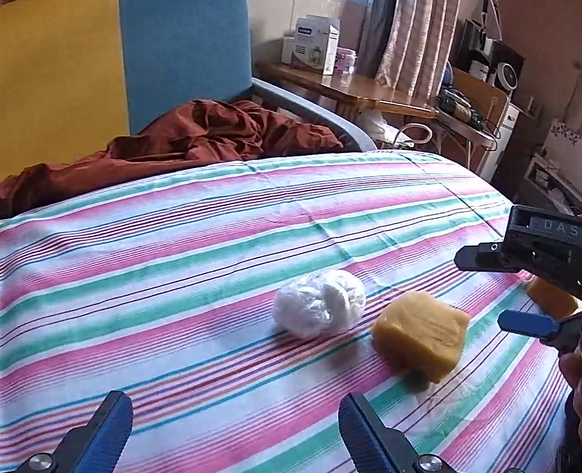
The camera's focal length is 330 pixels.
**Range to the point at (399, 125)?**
1192 millimetres

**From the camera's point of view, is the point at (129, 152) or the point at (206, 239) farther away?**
the point at (129, 152)

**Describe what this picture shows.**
A gripper is over a striped cloth with a crumpled white bundle and a yellowish-tan lump on it, with furniture and household items in the background.

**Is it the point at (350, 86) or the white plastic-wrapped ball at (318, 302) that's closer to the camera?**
the white plastic-wrapped ball

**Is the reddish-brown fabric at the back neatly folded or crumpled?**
Crumpled

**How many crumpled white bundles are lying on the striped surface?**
There is one.

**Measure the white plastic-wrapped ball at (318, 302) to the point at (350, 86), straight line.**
1004 millimetres

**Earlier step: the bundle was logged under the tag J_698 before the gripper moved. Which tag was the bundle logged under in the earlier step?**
J_698

